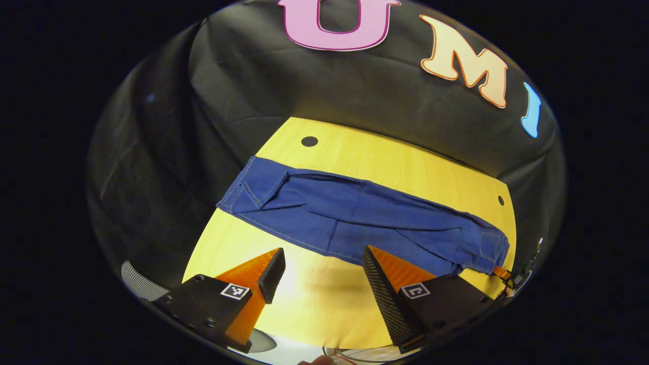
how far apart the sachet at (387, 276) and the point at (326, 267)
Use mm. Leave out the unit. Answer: no sachet in this image
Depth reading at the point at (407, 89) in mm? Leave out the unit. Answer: 329
